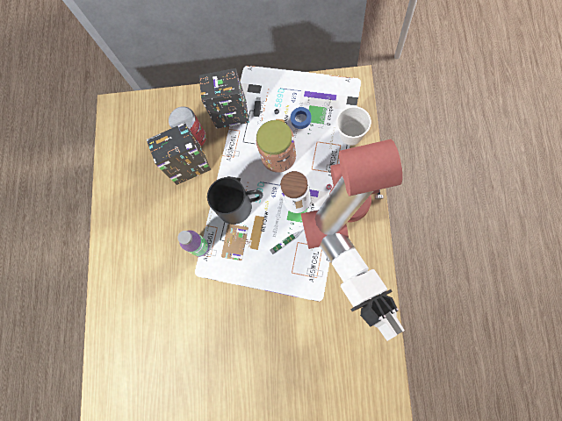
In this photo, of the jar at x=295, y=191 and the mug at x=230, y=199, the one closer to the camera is the jar.
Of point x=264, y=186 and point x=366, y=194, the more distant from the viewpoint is point x=264, y=186.
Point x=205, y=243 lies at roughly 108.9 cm from the camera.
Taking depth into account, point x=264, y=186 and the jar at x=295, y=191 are 17.5 cm apart.
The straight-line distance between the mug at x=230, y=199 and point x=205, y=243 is 13.2 cm.
